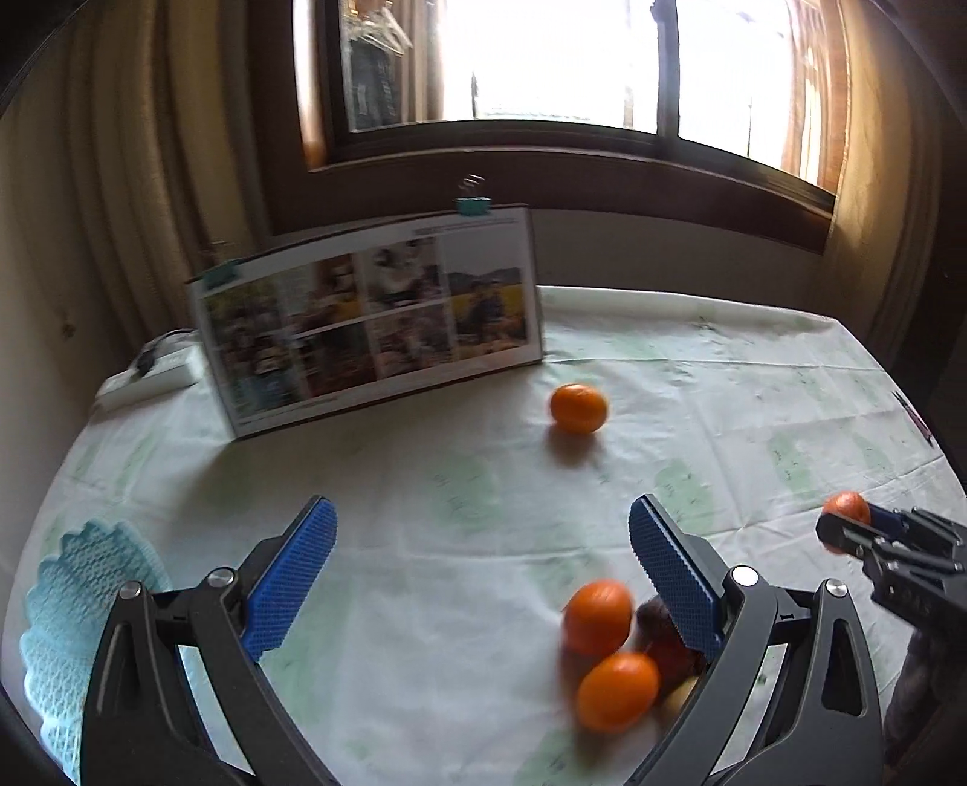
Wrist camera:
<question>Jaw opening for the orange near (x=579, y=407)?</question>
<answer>approximately 0.044 meters</answer>
